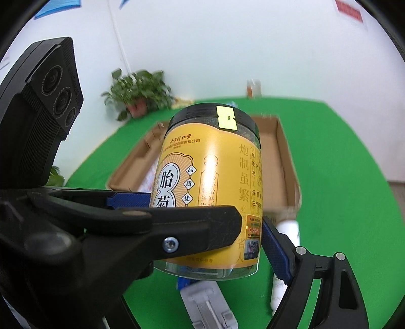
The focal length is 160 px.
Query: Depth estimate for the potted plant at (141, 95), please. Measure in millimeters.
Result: roughly 871 mm
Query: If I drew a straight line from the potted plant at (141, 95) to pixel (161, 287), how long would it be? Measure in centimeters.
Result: roughly 103.1 cm
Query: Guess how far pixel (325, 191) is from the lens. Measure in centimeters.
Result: roughly 26.4 cm
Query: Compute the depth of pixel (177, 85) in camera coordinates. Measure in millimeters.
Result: roughly 923 mm
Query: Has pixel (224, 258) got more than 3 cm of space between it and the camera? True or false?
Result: true
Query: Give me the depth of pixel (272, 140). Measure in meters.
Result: roughly 0.417 m
